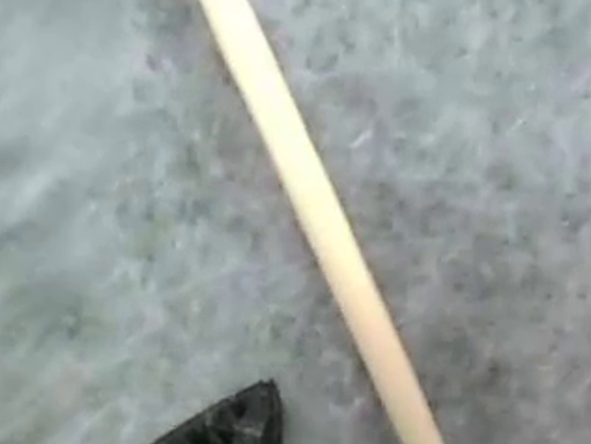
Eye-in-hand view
[request] Estimate how far from the lens pixel 477,137 is. (in meters)
[reply] 0.141m.
[request] What depth would a depth sensor at the camera report for pixel 178,190, in meters?
[reply] 0.130m.
[request] What's the camera depth reading for pixel 401,94, in meters?
[reply] 0.138m.
[request] Tell me how far into the scene pixel 547,302 sits, measured from the camera. (in meters)
[reply] 0.146m.
[request] I'd like the distance from the camera to pixel 313,392. (in meters)
[reply] 0.138m.
[request] Pixel 477,137 and pixel 401,94: distance, in meters?
[reply] 0.015m.
[request] Tell me if pixel 389,173 is beyond 0.06m from the camera. Write 1 for yes and 0 for no.
[reply] 1
